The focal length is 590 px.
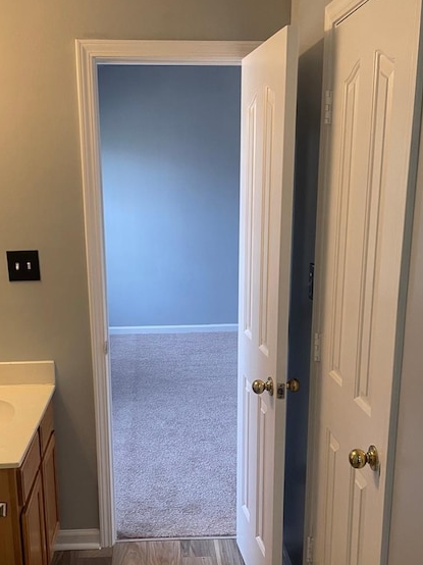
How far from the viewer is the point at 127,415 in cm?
424

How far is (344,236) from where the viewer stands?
1.77 meters

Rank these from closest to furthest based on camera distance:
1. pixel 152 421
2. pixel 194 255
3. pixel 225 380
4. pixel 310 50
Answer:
pixel 310 50 → pixel 152 421 → pixel 225 380 → pixel 194 255

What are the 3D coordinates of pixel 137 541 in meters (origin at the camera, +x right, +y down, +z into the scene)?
(-0.35, 1.23, 2.70)

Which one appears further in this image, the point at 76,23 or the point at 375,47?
the point at 76,23

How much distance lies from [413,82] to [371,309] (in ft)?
1.78

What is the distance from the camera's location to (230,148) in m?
6.05

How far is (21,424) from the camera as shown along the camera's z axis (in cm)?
210

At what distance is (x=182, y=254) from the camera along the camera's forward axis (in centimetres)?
612

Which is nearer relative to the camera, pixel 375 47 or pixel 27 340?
pixel 375 47

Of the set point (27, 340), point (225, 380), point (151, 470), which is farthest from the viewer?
point (225, 380)

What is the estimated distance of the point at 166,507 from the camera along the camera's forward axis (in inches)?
117

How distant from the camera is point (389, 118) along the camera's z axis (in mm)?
1456

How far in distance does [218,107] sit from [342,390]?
4.67 m

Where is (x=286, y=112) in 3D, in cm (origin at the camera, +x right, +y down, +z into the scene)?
(23, -52, 190)

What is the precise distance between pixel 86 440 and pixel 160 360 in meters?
2.91

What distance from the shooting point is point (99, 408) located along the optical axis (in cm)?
256

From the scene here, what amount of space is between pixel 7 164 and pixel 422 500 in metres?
1.96

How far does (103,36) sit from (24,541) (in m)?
1.89

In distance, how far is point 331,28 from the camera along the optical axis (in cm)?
186

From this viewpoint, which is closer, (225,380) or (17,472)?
(17,472)

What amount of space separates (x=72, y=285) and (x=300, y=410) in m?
1.08

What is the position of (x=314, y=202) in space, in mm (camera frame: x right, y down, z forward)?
(354, -273, 2124)
